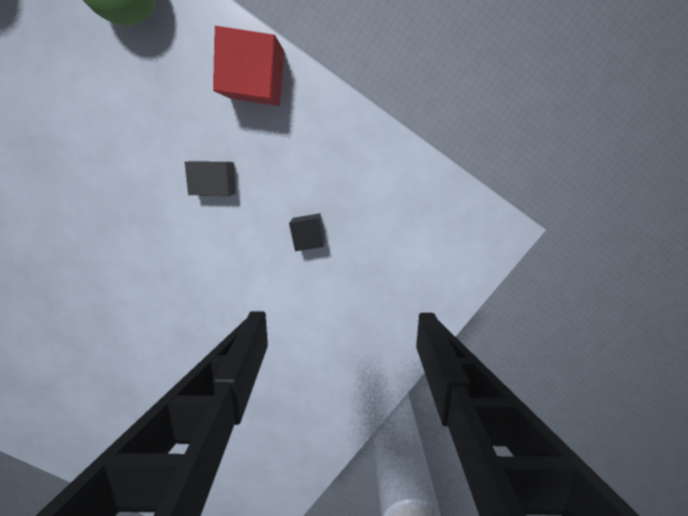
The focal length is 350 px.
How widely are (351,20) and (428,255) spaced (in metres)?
0.975

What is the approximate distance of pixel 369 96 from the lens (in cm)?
113.9

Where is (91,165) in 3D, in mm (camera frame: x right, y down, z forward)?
(-287, -105, 399)

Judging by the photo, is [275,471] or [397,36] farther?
[397,36]

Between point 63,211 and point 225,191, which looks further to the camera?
point 63,211

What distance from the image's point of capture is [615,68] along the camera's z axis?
1116 millimetres

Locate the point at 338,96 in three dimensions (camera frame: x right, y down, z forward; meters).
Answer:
(-0.006, -0.173, 0.379)

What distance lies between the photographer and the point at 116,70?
0.371 meters

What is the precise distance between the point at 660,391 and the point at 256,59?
76.89 inches

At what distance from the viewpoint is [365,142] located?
0.392 meters

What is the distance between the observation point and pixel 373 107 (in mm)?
382

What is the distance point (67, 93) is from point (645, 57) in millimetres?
1514

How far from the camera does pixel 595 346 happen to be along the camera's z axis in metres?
1.405

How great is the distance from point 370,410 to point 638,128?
4.346 feet

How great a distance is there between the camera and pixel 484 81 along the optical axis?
3.698ft

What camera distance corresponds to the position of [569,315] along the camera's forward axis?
136.6 centimetres
